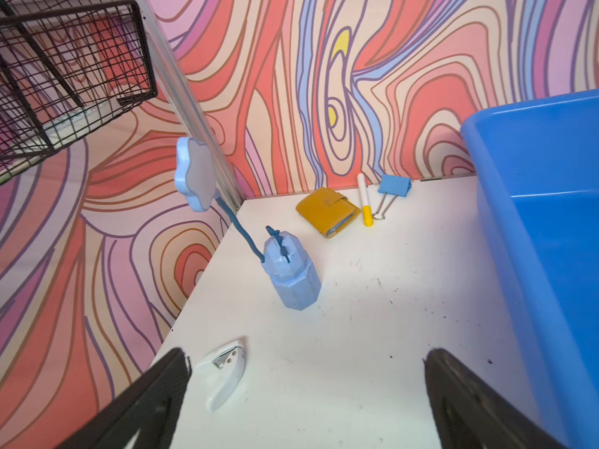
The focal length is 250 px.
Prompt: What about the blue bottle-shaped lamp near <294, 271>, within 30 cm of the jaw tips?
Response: yep

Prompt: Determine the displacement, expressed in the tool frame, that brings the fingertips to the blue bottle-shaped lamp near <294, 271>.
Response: left by 1.2 cm, then down by 10.0 cm, then forward by 18.2 cm

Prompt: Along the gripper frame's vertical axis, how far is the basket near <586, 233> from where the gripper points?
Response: down by 6.1 cm

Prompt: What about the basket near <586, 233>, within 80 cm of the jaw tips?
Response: yep

